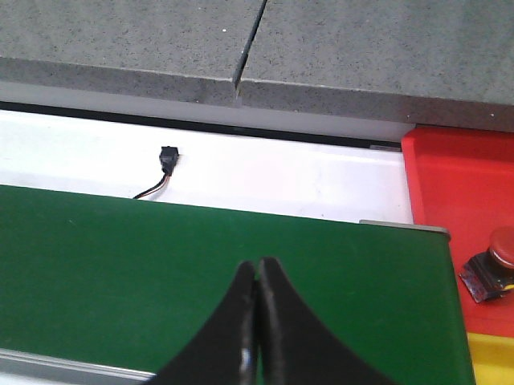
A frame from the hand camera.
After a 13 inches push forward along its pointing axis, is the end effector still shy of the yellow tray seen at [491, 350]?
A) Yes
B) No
B
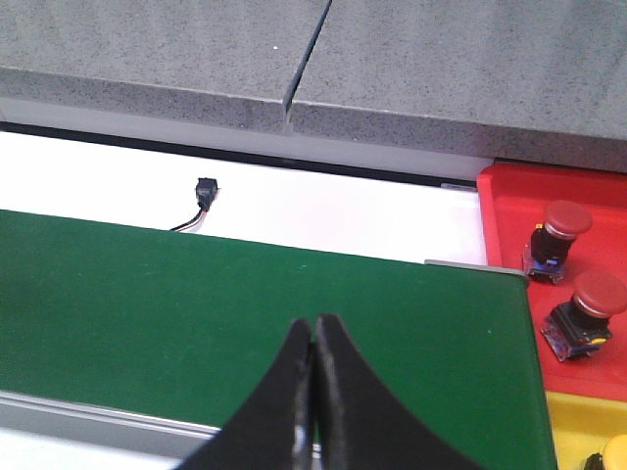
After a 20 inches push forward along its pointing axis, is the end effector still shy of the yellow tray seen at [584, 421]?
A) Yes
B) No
B
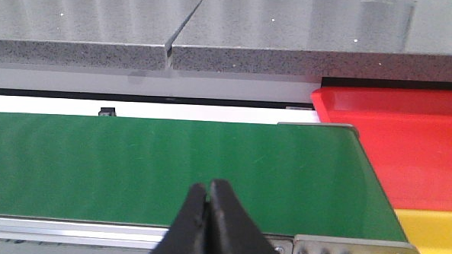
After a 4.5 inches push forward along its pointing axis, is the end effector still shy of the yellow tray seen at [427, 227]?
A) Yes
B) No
A
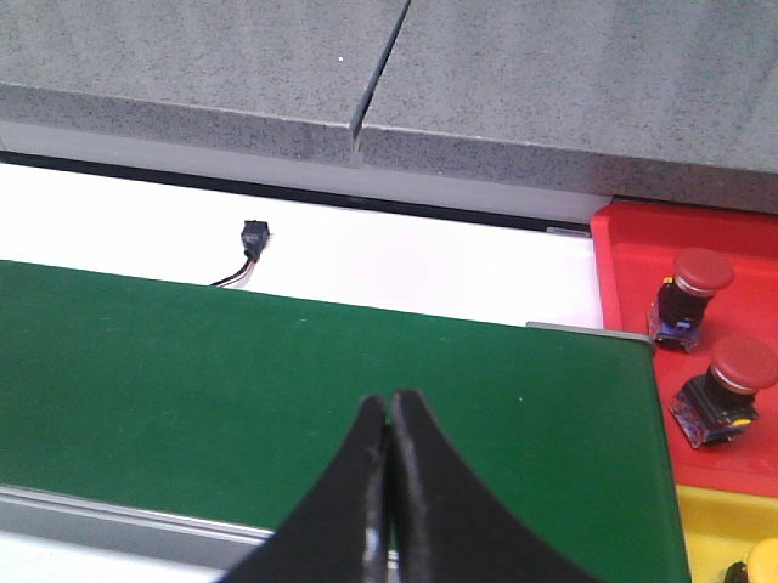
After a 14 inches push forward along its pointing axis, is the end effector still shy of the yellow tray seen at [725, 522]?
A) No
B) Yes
A
